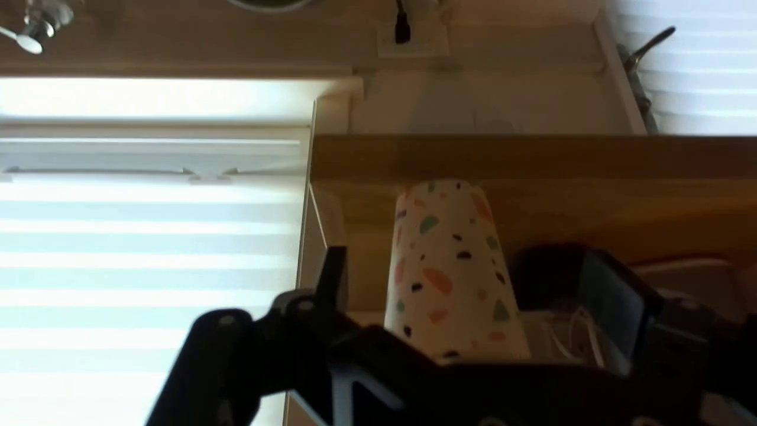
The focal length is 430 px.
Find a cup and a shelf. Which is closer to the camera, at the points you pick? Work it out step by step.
Cup: pixel (449, 273), depth ≈ 22.8 cm
Shelf: pixel (532, 157), depth ≈ 27.8 cm
Comparison: 22.8 < 27.8
Closer to the camera: cup
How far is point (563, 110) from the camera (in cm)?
72.3
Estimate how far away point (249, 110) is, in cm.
76.2
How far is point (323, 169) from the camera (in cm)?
27.7
